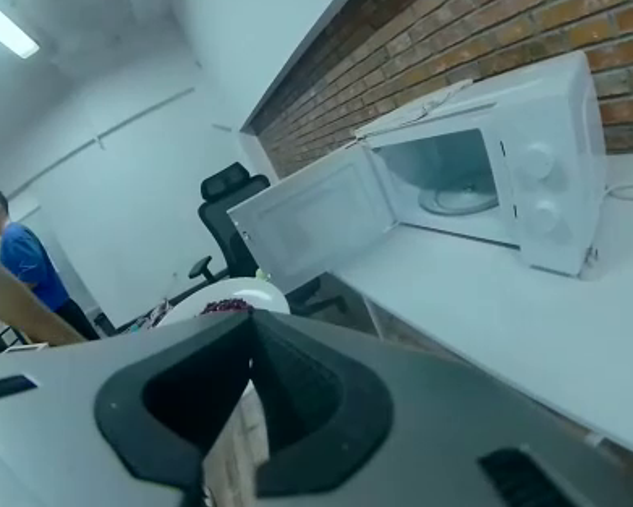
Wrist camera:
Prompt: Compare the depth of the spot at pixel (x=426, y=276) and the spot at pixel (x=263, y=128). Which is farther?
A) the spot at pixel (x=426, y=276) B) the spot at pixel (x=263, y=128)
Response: B)

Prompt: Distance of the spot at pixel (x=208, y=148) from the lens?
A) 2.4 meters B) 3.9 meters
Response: A)

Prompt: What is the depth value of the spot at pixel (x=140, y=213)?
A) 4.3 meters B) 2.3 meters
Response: B)

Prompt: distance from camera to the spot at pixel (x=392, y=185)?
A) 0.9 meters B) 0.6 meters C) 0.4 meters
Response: B)

